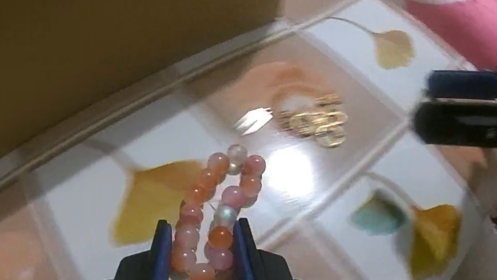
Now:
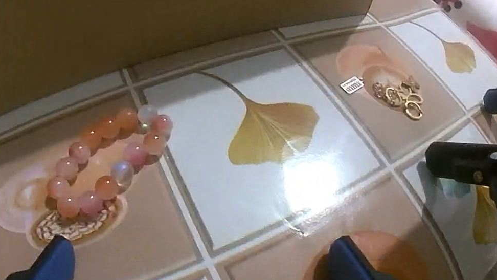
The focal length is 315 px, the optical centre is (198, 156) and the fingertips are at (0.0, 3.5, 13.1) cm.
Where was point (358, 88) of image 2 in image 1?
[259, 124]
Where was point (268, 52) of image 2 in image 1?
[157, 100]
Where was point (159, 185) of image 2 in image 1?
[51, 275]
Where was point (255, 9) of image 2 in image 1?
[145, 50]
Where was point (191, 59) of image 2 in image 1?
[79, 124]
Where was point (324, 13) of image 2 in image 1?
[225, 32]
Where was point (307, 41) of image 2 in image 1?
[203, 73]
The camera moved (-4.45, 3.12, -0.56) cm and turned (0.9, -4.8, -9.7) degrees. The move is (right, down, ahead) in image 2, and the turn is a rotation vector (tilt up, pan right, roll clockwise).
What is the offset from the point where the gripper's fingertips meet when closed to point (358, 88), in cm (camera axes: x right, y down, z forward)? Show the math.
In image 1: (259, 124)
Lens distortion: too large to triangulate
Estimated depth ≈ 16.1 cm
Right of the camera ≈ 9.2 cm
Down from the camera ≈ -3.9 cm
From the fingertips = (right, down, depth) - fingertips = (9.2, -3.9, 16.1) - (0.0, 3.5, 13.1) = (9.2, -7.4, 3.0) cm
Between the fingers? no
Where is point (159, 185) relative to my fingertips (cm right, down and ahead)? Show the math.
In image 1: (51, 275)
Lens distortion: too large to triangulate
Estimated depth ≈ 13.0 cm
Right of the camera = (x - centre x) · depth / focal length = (159 - 198) · 13.0 / 315 = -1.6 cm
Down from the camera = (y - centre y) · depth / focal length = (185 - 156) · 13.0 / 315 = 1.2 cm
From the fingertips = (right, down, depth) - fingertips = (-1.6, 1.2, 13.0) - (0.0, 3.5, 13.1) = (-1.6, -2.3, -0.1) cm
Between the fingers? no
